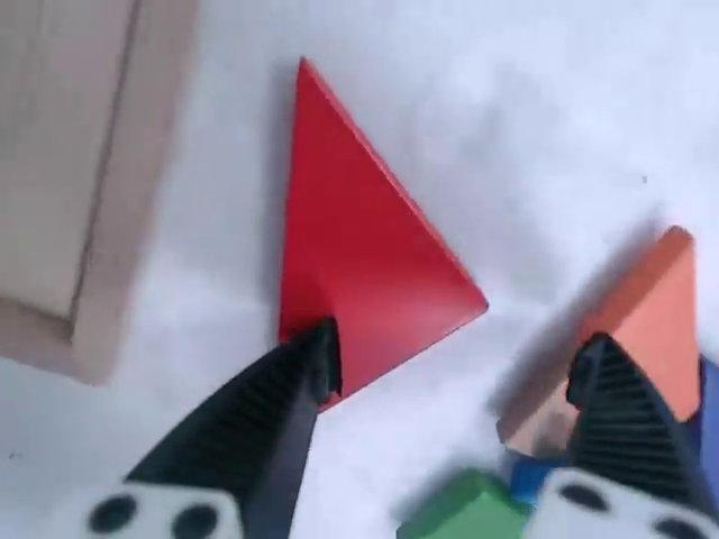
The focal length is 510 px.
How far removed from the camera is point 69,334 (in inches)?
4.98

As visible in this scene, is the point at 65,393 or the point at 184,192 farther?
the point at 65,393

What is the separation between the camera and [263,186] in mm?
114

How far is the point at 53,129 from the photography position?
4.26 inches

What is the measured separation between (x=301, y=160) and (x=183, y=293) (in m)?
0.05

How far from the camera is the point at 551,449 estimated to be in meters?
0.14

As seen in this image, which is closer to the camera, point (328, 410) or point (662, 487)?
point (662, 487)

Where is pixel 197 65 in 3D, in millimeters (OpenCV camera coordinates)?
(-35, -41, 103)

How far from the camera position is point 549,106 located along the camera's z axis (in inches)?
4.18

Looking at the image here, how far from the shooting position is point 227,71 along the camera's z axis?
0.10m

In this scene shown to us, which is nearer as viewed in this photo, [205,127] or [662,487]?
[662,487]

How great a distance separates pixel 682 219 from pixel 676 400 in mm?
46

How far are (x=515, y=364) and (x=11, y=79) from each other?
0.433ft

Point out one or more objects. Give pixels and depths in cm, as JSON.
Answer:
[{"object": "red triangle", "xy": [360, 259], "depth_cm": 11.8}]

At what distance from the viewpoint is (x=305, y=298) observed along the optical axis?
122 mm

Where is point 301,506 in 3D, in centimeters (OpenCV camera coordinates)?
(-2.1, 7.2, 15.4)

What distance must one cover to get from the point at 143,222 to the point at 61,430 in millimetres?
71

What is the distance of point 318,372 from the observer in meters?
0.11
